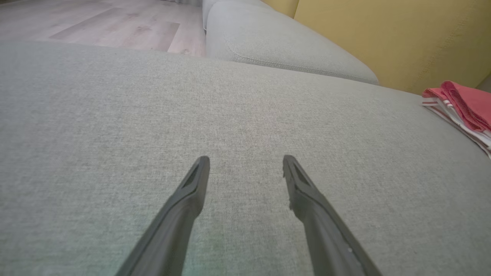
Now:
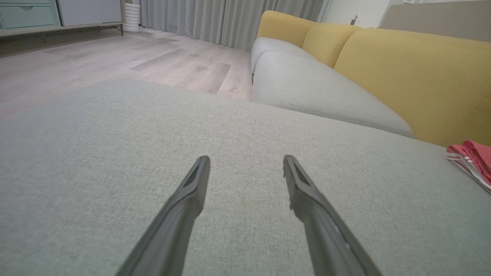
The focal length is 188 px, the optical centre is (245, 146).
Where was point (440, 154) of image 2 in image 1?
[414, 101]
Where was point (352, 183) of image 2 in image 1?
[327, 153]
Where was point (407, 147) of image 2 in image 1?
[382, 95]
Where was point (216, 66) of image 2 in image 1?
[162, 26]
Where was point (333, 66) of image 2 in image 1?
[293, 16]
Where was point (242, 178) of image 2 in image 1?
[146, 177]
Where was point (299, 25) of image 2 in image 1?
out of view
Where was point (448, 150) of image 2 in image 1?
[424, 95]
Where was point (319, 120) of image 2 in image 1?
[278, 72]
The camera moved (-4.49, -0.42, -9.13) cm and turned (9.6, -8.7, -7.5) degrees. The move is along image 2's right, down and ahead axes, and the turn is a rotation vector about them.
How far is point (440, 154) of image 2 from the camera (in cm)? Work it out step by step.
Match in image 1: (414, 101)
Lens distortion: too large to triangulate
Depth ~ 40.9 cm
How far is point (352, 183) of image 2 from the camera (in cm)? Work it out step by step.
Match in image 1: (327, 153)
Lens distortion: small
Corrected for the turn = (327, 153) rotated by (-9.6, 8.7, 7.5) degrees = (362, 201)
Parallax in y = 201 - 183 = 18 px
Pixels from centre = 201 - 146 = 55 px
Depth = (focal length * move down - pixels from centre * move ahead) / parallax = (188 * (-0.42) - 55 * (-9.13)) / 18 = (-78.96 - (-502.15)) / 18 = 423.19 / 18 = 23.5 cm
